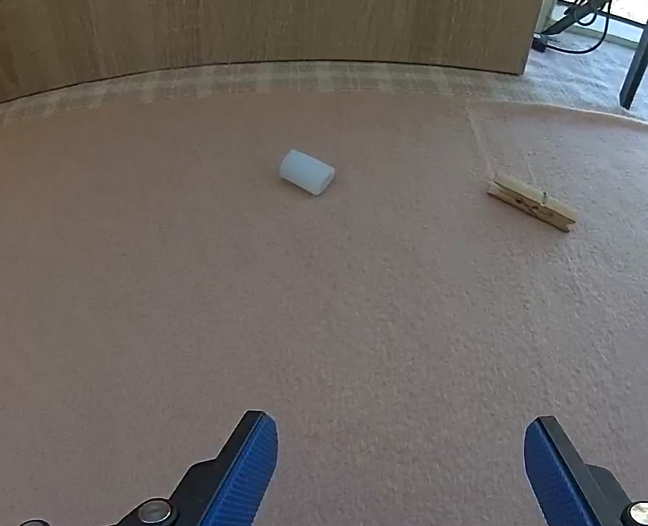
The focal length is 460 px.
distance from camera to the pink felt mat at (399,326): 22.8 centimetres
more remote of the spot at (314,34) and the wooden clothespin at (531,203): the spot at (314,34)
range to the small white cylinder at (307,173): 27.2 centimetres
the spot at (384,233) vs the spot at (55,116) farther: the spot at (55,116)
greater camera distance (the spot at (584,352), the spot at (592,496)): the spot at (584,352)
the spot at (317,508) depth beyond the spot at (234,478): 9.4 centimetres
